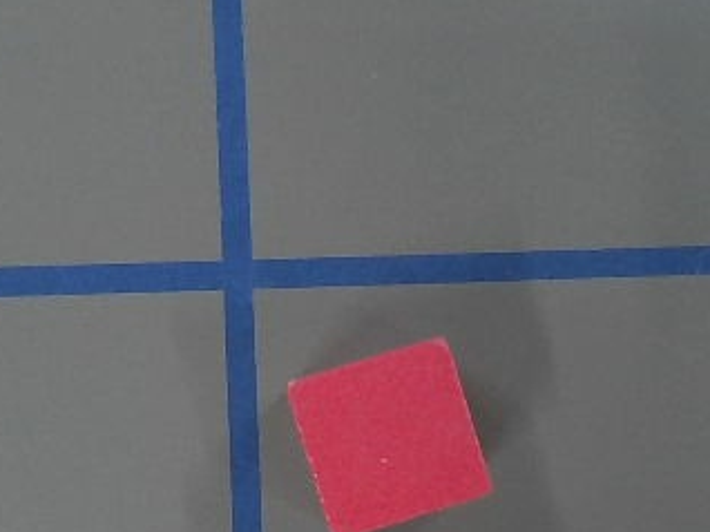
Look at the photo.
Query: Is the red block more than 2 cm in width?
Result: yes
